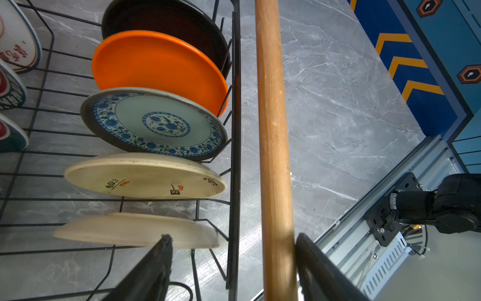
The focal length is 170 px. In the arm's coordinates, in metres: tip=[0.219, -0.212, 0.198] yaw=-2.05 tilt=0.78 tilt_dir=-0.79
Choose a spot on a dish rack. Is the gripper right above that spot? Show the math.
Dish rack: pixel (229, 276)
Spot straight below the gripper: (198, 215)
Offset right in the picture ≈ 0.009 m
Offset up in the picture ≈ -0.029 m
Picture right, in the arm's axes = (cos(yaw), sin(yaw)) = (cos(-2.05), sin(-2.05)) = (-0.461, -0.887)
Picture up, in the arm's axes = (-sin(yaw), cos(yaw)) = (0.887, -0.461)
Move = offset right · picture right + offset up · picture up = 0.009 · (-0.461, -0.887) + (-0.029) · (0.887, -0.461) = (-0.030, 0.005) m
Goal = tip + move = (0.219, -0.212) + (-0.030, 0.005) = (0.189, -0.207) m
Length of the move = √((-0.030)² + 0.005²) = 0.030 m
Lined up (within 0.02 m)? 0.030 ≥ 0.02, so no
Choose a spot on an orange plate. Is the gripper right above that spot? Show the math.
Orange plate: pixel (142, 59)
Spot straight below the gripper: (198, 215)
Offset right in the picture ≈ -0.075 m
Offset up in the picture ≈ 0.149 m
Picture right, in the arm's axes = (cos(yaw), sin(yaw)) = (cos(-2.05), sin(-2.05)) = (-0.461, -0.887)
Picture up, in the arm's axes = (-sin(yaw), cos(yaw)) = (0.887, -0.461)
Move = offset right · picture right + offset up · picture up = -0.075 · (-0.461, -0.887) + 0.149 · (0.887, -0.461) = (0.167, -0.002) m
Goal = tip + move = (0.219, -0.212) + (0.167, -0.002) = (0.386, -0.214) m
Length of the move = √(0.167² + (-0.002)²) = 0.167 m
Lined up (within 0.02 m)? 0.167 ≥ 0.02, so no
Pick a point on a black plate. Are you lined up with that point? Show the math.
Black plate: pixel (174, 18)
Spot straight below the gripper: (198, 215)
Offset right in the picture ≈ -0.049 m
Offset up in the picture ≈ 0.190 m
Picture right, in the arm's axes = (cos(yaw), sin(yaw)) = (cos(-2.05), sin(-2.05)) = (-0.461, -0.887)
Picture up, in the arm's axes = (-sin(yaw), cos(yaw)) = (0.887, -0.461)
Move = offset right · picture right + offset up · picture up = -0.049 · (-0.461, -0.887) + 0.190 · (0.887, -0.461) = (0.191, -0.044) m
Goal = tip + move = (0.219, -0.212) + (0.191, -0.044) = (0.410, -0.256) m
Length of the move = √(0.191² + (-0.044)²) = 0.196 m
Lined up (within 0.02 m)? 0.196 ≥ 0.02, so no
